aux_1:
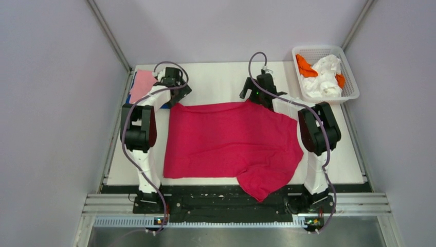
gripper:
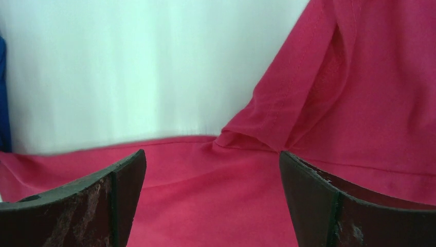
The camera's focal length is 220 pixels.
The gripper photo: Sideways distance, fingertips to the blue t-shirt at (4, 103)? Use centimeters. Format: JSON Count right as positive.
{"right_cm": -33.7}
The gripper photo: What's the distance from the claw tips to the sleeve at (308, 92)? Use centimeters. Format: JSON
{"result_cm": 8.5}
